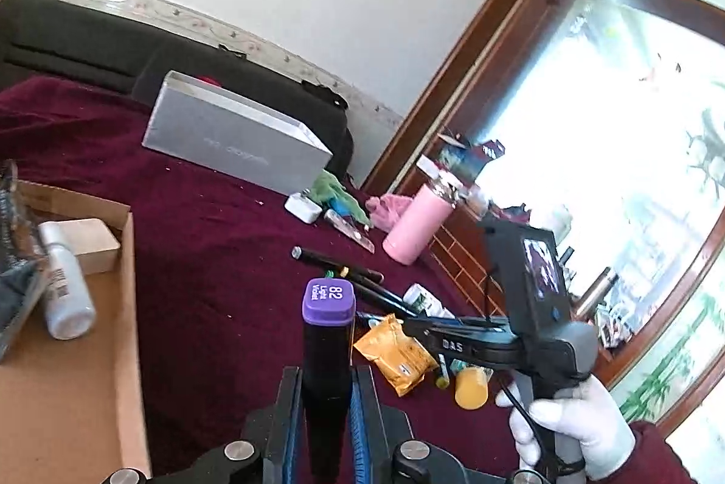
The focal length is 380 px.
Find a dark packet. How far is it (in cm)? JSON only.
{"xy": [8, 263], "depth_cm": 16.1}
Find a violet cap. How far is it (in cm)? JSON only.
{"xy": [329, 303], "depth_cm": 9.8}
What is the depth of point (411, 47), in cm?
165.1
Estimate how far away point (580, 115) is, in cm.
112.6
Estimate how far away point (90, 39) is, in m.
0.992
